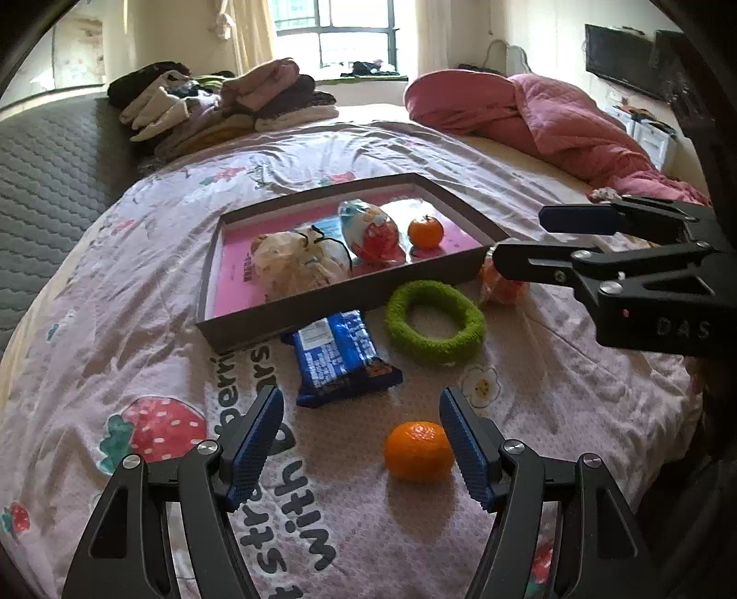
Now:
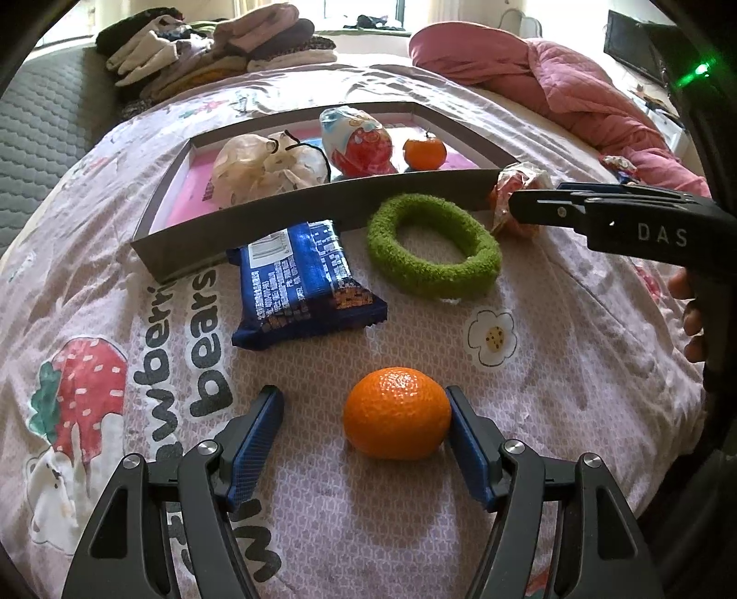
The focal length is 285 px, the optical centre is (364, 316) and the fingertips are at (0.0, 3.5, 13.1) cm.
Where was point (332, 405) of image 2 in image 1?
[368, 442]
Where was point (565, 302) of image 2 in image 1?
[540, 353]
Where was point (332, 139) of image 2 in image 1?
[350, 233]
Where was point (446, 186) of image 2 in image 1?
[443, 267]
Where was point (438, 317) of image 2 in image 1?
[439, 376]
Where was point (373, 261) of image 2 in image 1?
[390, 339]
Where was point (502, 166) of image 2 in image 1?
[491, 236]
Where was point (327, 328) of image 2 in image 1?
[362, 390]
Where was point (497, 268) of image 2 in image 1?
[481, 337]
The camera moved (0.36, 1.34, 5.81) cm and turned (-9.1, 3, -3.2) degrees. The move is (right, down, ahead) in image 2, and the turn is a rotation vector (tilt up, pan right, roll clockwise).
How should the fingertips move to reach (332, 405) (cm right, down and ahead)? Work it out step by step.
Match in image 1: (368, 442)
Lens distortion: small
Corrected for the turn = (368, 442) rotated by (9.1, -3, 3.2) degrees = (348, 391)
Parallax in x = 348 - 332 = 16 px
Pixels from centre = 348 - 364 = -16 px
Depth = (focal length · move right - pixels from centre · move ahead) / parallax = (285 · 0.36 - (-16) · 5.81) / 16 = (102.6 - (-92.96)) / 16 = 195.56 / 16 = 12.2 cm
Right of the camera ≈ -1.4 cm
Down from the camera ≈ 4.0 cm
Offset = (right, down, depth) - fingertips = (-1.4, 4.0, 12.2) - (0.0, 3.5, 13.1) = (-1.4, 0.5, -0.9) cm
Would closing now pinch that exact spot? yes
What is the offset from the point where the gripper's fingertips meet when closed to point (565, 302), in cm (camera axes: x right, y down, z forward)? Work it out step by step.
Match in image 1: (540, 353)
Lens distortion: too large to triangulate
Depth by eye ≈ 14.6 cm
Right of the camera ≈ 12.6 cm
Down from the camera ≈ -0.8 cm
Offset = (right, down, depth) - fingertips = (12.6, -0.8, 14.6) - (0.0, 3.5, 13.1) = (12.6, -4.3, 1.5) cm
Would closing now pinch that exact spot? no
